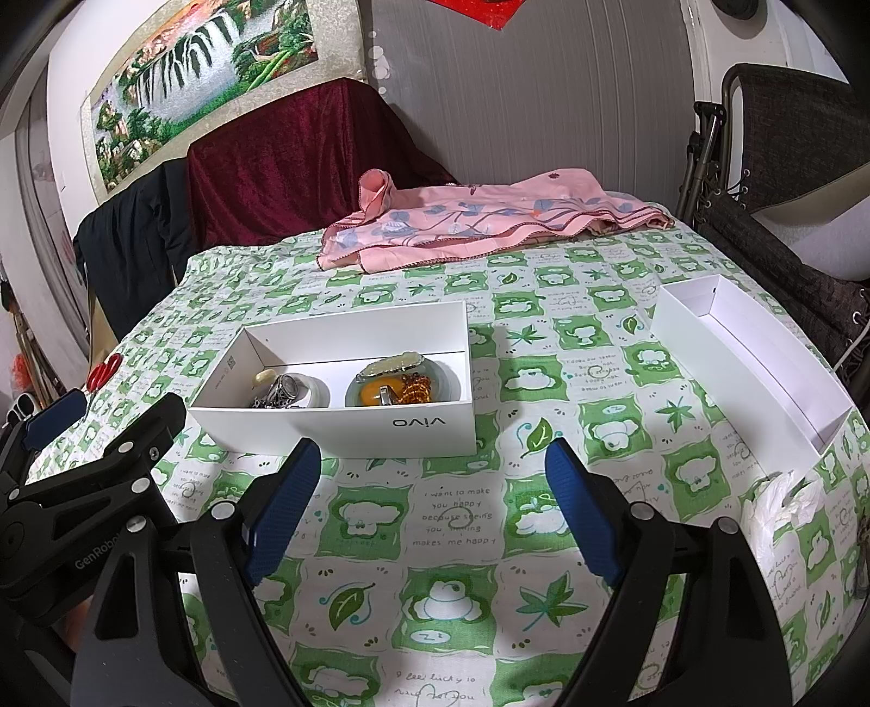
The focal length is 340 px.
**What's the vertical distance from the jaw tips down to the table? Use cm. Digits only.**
4.9

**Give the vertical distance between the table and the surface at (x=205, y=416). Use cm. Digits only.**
3.7

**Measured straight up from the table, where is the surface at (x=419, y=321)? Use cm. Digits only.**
3.0

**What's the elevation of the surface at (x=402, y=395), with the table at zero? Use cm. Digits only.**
1.8

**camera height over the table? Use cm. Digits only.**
15.9

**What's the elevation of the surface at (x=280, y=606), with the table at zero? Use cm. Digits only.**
0.0

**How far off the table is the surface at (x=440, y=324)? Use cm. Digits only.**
2.6

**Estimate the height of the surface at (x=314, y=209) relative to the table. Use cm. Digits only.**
4.8

